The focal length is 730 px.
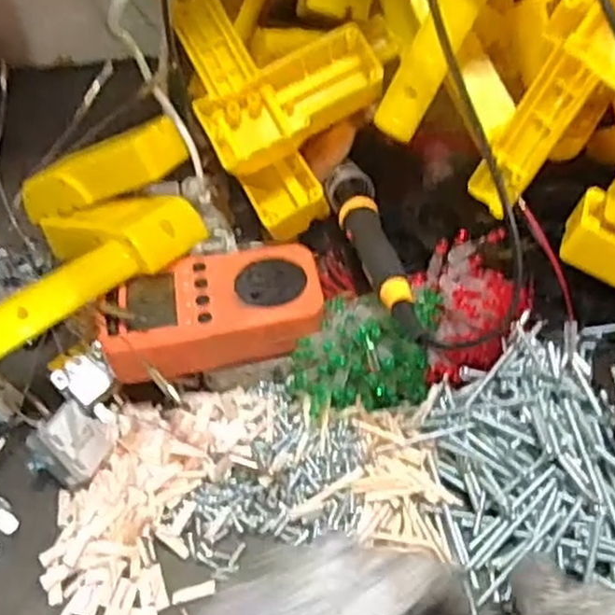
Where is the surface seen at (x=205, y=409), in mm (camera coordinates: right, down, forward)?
(-59, 59, 422)

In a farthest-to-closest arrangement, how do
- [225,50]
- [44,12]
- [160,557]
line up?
[44,12]
[225,50]
[160,557]

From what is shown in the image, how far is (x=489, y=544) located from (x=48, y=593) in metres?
0.228

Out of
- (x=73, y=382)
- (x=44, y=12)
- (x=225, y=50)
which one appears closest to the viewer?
(x=73, y=382)

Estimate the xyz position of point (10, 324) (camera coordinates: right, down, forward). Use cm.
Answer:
(-15.5, 0.9, 38.7)

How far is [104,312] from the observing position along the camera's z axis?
16.24 inches

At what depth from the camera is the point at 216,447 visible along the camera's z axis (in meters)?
0.408

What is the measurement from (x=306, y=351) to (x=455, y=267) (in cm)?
10.3

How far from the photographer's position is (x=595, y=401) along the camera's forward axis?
1.296ft

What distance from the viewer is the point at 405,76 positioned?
43.9 cm

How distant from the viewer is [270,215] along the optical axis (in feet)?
1.547

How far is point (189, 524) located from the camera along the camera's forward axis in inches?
15.30

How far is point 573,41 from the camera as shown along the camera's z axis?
1.382ft

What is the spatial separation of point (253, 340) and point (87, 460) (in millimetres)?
111

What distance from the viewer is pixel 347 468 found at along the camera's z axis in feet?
1.315

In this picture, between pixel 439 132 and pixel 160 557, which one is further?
pixel 439 132

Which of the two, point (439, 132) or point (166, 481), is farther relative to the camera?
point (439, 132)

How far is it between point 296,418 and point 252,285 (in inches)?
3.21

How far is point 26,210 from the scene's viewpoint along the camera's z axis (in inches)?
19.41

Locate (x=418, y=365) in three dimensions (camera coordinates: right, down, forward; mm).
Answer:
(65, 34, 424)

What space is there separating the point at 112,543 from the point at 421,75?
1.030 ft

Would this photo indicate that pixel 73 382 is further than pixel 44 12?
No

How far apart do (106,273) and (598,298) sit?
0.284 meters
